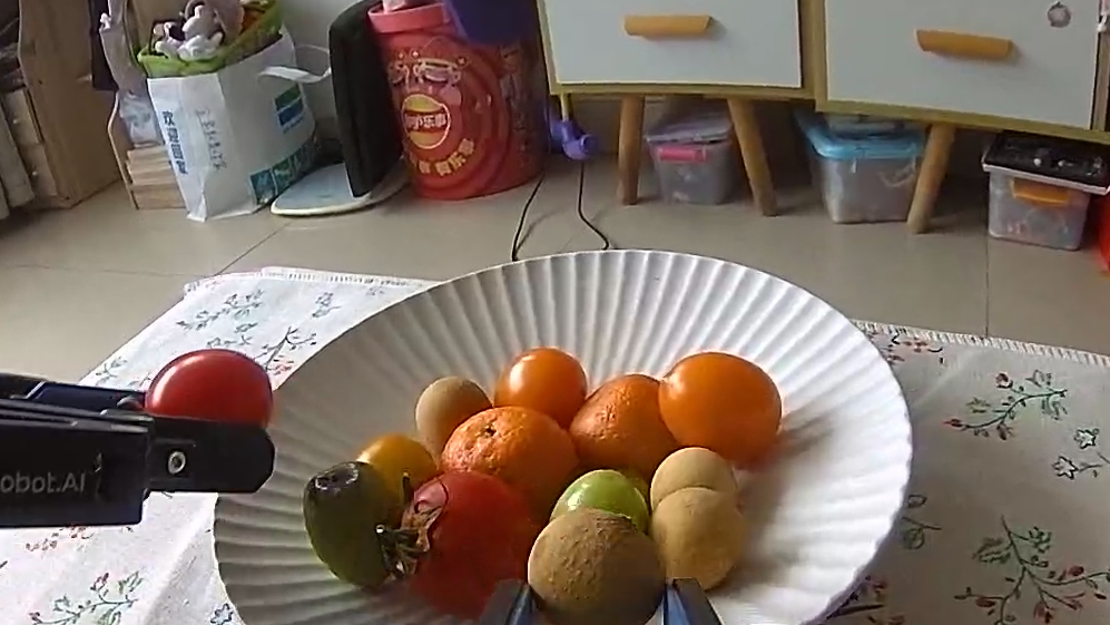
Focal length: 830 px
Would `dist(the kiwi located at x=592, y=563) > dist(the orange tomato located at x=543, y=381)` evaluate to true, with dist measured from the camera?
no
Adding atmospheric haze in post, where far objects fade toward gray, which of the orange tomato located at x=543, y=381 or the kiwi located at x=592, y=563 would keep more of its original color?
the kiwi
